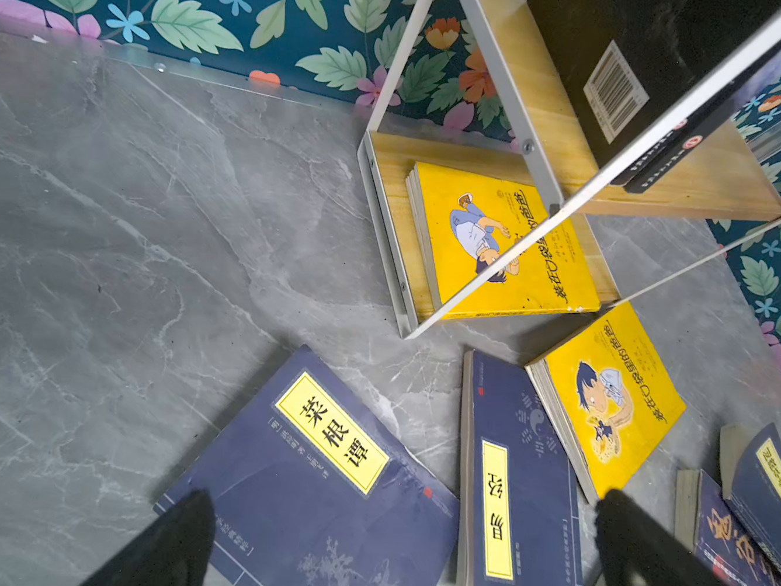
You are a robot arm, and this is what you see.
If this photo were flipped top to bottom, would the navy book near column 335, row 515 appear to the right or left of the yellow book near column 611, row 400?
Left
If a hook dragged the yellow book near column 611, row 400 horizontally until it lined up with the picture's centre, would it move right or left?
Left
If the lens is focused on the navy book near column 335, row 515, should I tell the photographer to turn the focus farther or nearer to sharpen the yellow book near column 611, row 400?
Farther
